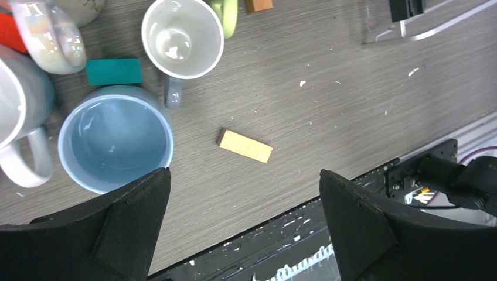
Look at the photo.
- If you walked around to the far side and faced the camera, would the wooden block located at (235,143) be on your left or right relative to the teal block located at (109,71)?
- Left.
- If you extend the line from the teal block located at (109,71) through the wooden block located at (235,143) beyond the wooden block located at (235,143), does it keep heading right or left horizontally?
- Right.
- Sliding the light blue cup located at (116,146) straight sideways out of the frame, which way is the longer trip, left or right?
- Right.
